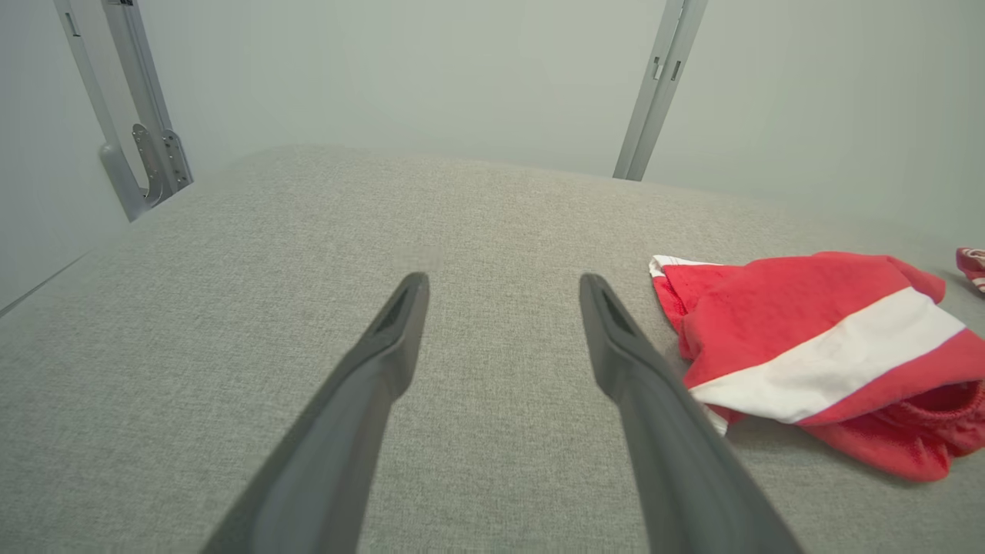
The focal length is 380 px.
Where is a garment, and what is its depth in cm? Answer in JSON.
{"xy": [826, 347], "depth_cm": 20.1}
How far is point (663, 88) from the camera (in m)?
0.645
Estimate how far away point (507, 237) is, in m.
0.326
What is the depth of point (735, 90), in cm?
64.6
